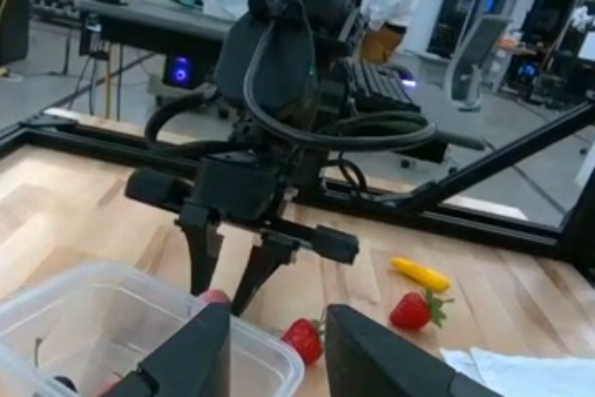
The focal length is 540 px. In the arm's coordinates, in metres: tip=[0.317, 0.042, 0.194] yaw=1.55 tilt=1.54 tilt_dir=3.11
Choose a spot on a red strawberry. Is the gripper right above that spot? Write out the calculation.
Red strawberry: at (419, 309)
Where the gripper would land: below the image
Error right in the image: about 0.186 m
Error up in the image: about 0.322 m
Image right, in the arm's axes = (cos(yaw), sin(yaw)) = (cos(1.55), sin(1.55)) = (0.021, 1.000)
Image up, in the arm's axes = (-sin(yaw), cos(yaw)) = (-1.000, 0.021)
Move = error right * image right + error up * image up = 0.186 * (0.021, 1.000) + 0.322 * (-1.000, 0.021) = (-0.318, 0.193) m
New position = tip + move = (0.317, 0.042) + (-0.318, 0.193) = (-0.001, 0.235) m
Length of the move = sqrt((-0.318)^2 + 0.193^2) = 0.372 m
Lined up (within 0.02 m)? 0.372 >= 0.02, so no
